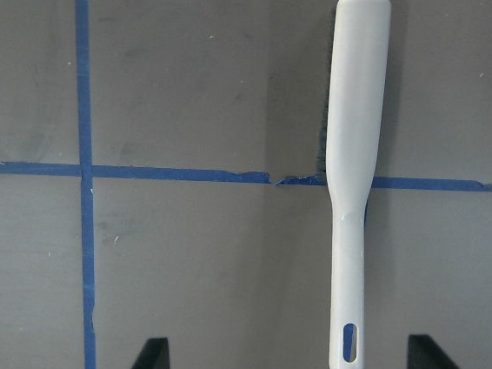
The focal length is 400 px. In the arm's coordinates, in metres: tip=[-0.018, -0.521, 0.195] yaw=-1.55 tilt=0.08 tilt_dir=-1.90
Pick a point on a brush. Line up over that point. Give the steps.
Brush: pixel (346, 158)
Spot straight below the gripper: (254, 238)
Gap right in the picture ≈ 0.064 m
Gap up in the picture ≈ 0.070 m
Picture right, in the arm's axes = (cos(yaw), sin(yaw)) = (cos(-1.55), sin(-1.55)) = (0.021, -1.000)
Picture up, in the arm's axes = (-sin(yaw), cos(yaw)) = (1.000, 0.021)
Move = gap right × picture right + gap up × picture up = 0.064 × (0.021, -1.000) + 0.070 × (1.000, 0.021) = (0.071, -0.063) m
New position = tip + move = (-0.018, -0.521) + (0.071, -0.063) = (0.053, -0.584) m
Length of the move = √(0.071² + (-0.063)²) = 0.095 m
Lined up already (within 0.02 m)? 0.095 ≥ 0.02, so no
